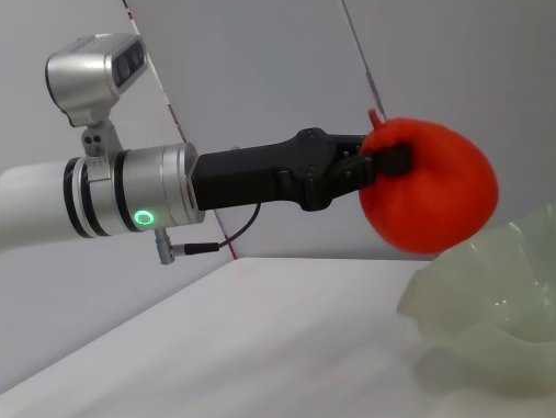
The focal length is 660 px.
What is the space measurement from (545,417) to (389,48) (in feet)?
1.261

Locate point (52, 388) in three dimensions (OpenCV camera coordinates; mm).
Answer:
(-266, 212, 786)

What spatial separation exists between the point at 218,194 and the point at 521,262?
259 millimetres

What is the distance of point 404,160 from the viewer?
43.0 centimetres

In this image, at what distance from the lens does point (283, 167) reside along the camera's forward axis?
0.437 metres

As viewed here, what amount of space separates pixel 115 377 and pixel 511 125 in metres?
0.490

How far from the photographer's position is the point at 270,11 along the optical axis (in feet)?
2.488

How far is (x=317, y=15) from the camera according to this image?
2.325ft

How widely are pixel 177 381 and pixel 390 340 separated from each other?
226mm

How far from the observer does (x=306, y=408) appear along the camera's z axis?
0.514 metres

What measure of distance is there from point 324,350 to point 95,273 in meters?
0.433

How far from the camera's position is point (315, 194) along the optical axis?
430mm

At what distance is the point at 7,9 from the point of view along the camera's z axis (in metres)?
0.852

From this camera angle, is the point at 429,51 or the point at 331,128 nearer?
the point at 429,51

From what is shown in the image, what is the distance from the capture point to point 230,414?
1.816 feet

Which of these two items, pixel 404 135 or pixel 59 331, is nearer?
pixel 404 135

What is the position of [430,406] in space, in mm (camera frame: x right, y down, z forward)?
(102, 133, 453)

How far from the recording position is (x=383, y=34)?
65.5 cm

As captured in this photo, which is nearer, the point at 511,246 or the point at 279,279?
the point at 511,246

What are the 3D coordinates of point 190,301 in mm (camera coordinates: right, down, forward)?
(-121, 127, 913)

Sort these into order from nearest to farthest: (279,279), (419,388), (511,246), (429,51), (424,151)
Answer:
1. (424,151)
2. (419,388)
3. (511,246)
4. (429,51)
5. (279,279)

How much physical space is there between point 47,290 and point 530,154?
0.619 metres

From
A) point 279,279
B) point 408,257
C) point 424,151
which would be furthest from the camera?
point 279,279
